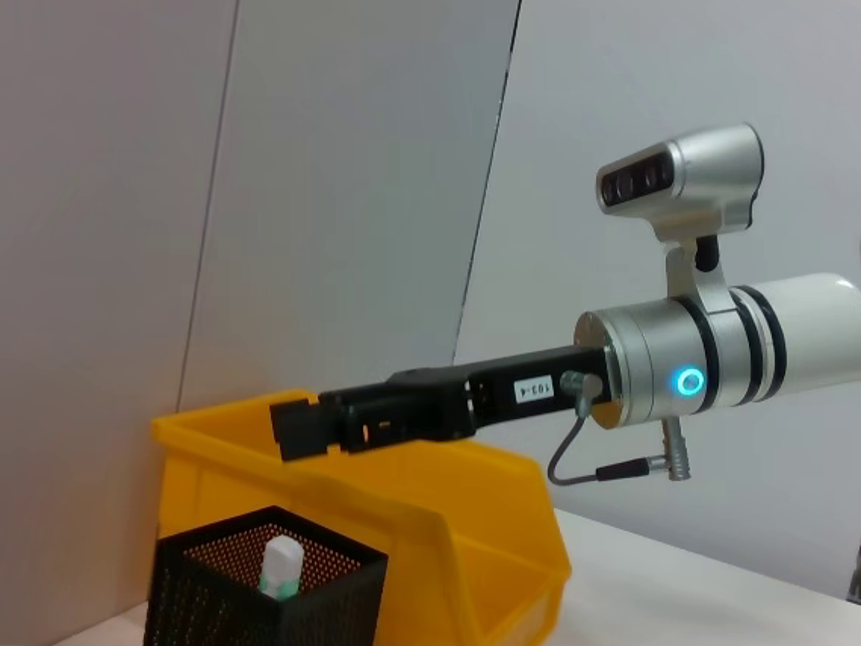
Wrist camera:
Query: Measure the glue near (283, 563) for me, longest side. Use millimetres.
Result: 26 mm
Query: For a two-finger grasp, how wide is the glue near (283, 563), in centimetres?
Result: 1.6 cm
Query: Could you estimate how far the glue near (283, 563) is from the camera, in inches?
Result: 14.2 in
